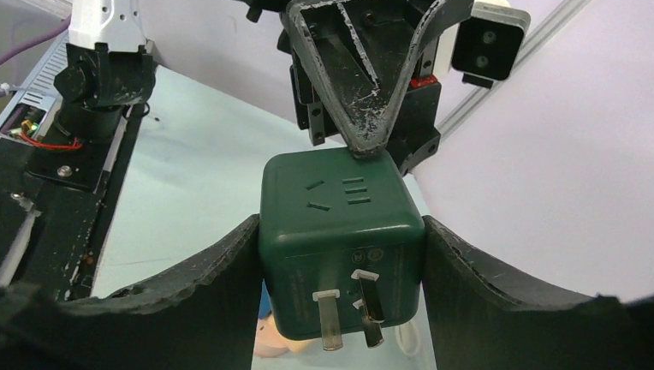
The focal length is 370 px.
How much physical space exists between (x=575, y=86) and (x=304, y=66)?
2.624 ft

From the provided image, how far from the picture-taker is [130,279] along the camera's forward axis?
42.8cm

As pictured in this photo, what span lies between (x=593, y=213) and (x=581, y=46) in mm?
370

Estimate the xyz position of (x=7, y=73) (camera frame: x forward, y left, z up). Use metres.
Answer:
(0.513, 0.432, 0.152)

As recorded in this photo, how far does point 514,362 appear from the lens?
2.45 inches

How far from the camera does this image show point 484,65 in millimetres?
249

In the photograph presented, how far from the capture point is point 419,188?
3.374 ft

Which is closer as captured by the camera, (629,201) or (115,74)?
(115,74)

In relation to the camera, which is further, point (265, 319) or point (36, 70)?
point (36, 70)

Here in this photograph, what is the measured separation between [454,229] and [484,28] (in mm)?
725

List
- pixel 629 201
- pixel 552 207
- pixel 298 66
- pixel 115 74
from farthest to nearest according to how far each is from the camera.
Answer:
pixel 552 207 > pixel 629 201 > pixel 115 74 > pixel 298 66

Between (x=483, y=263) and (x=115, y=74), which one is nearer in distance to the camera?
(x=483, y=263)

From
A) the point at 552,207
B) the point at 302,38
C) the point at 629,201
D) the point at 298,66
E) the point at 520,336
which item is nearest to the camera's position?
the point at 520,336

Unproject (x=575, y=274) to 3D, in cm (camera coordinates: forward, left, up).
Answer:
(64.6, -45.2, -16.3)

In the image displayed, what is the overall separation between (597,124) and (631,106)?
59 millimetres

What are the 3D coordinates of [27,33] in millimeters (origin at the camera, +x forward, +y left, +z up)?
(576, 456, 231)

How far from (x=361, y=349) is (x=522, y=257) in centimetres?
40.8

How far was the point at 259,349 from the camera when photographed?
0.45 meters

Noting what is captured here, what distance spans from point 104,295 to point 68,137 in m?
0.22

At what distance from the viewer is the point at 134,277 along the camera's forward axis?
1.417ft

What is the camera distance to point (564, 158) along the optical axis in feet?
2.37

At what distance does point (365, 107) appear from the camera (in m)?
0.15

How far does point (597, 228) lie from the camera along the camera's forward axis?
25.15 inches
